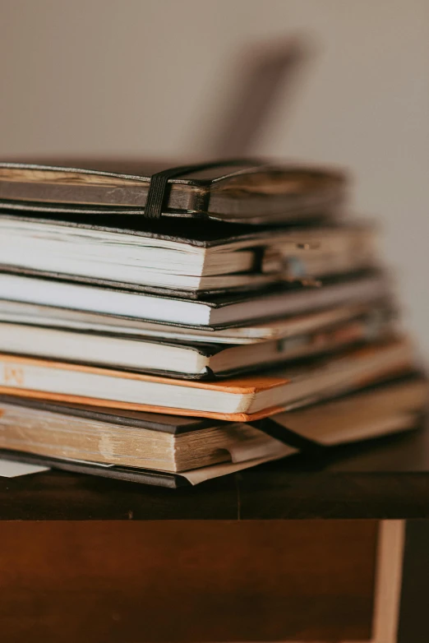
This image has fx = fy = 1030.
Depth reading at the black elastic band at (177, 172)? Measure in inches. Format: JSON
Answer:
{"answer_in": 18.9}
